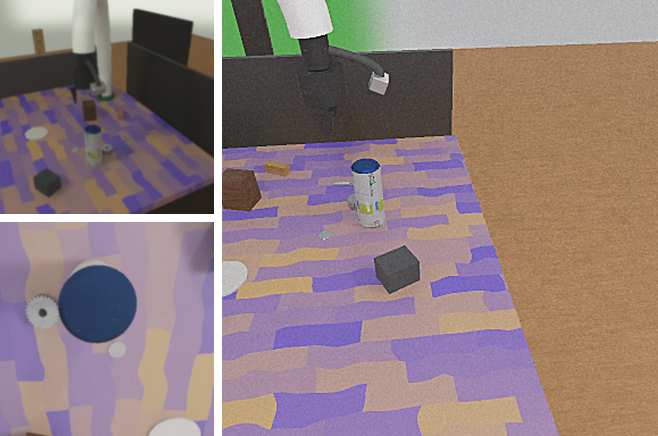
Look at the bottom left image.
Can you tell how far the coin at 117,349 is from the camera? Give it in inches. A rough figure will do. 12 inches
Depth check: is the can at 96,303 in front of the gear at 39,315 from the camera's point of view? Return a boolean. true
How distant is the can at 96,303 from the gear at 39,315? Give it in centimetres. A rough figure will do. 14 centimetres
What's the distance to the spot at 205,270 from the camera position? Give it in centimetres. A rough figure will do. 28 centimetres
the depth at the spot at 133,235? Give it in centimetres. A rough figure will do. 25 centimetres
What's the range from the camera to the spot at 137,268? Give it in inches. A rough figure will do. 10 inches
